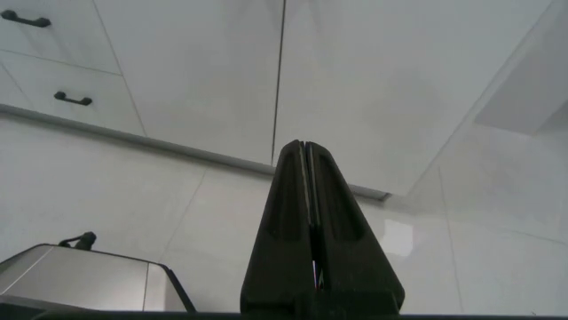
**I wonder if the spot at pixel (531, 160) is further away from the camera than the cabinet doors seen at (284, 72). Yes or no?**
yes

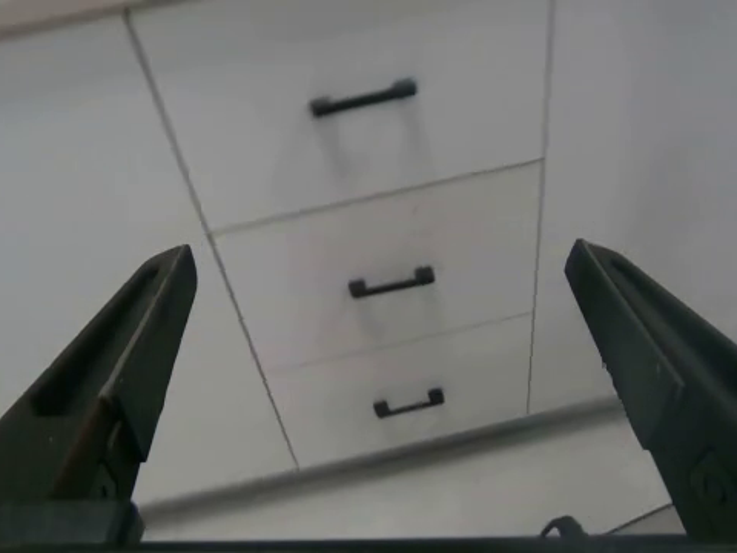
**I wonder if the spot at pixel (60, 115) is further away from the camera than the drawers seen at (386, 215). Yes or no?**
no

